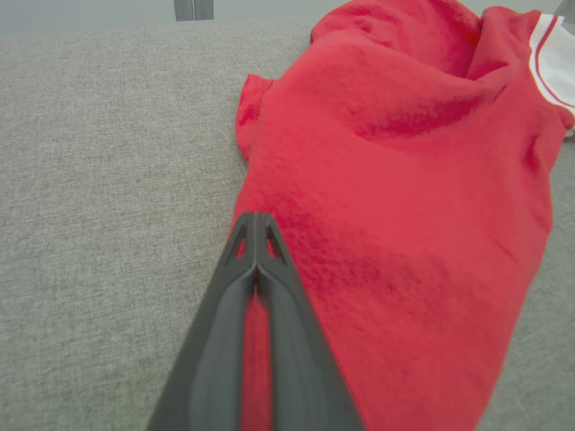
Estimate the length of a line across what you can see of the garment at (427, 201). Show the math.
Actual span ≈ 17.2 cm
Endpoints: (241, 94), (538, 265)
Span in the image = √((538 − 241)² + (265 − 94)²) = 343 px
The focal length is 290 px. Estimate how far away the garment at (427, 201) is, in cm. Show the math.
Depth = focal length × actual span / span in the image = 290 × 17.2 / 343 = 14.5 cm
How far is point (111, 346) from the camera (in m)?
0.10
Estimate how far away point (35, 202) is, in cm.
13.4
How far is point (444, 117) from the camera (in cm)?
16.1
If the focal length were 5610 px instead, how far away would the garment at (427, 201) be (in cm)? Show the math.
Depth = focal length × actual span / span in the image = 5610 × 17.2 / 343 = 281.3 cm
